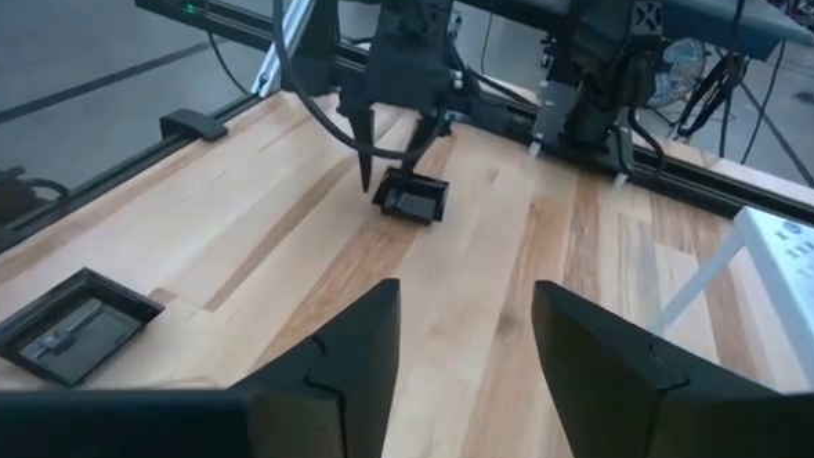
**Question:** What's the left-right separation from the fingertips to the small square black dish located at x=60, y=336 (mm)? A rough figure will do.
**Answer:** Looks like 218 mm left.

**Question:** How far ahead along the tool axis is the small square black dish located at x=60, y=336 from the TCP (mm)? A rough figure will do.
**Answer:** 115 mm more.

